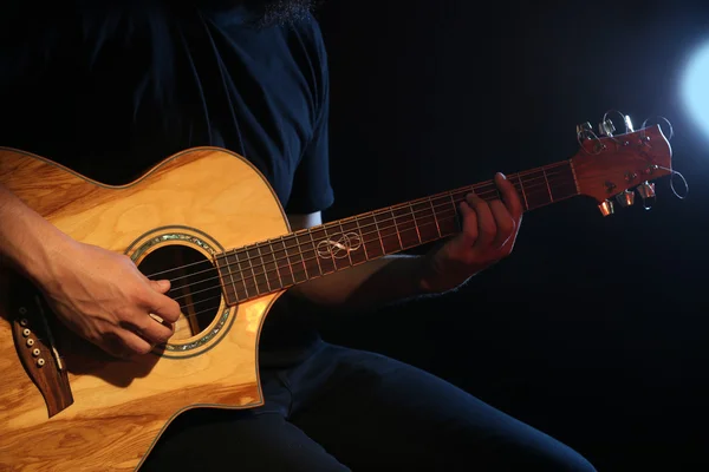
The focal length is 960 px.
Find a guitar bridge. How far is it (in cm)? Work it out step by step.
Position in the image: (40, 353)
Edges: (19, 292), (60, 411)
Apparent size = √((60 - 19)² + (411 - 292)²) = 126 px
Real size ≈ 13.5 cm
Depth = focal length · real size / apparent size = 960 · 13.5 / 126 = 102.9 cm
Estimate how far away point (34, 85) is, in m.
1.138
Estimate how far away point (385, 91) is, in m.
1.517
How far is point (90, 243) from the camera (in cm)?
106.2
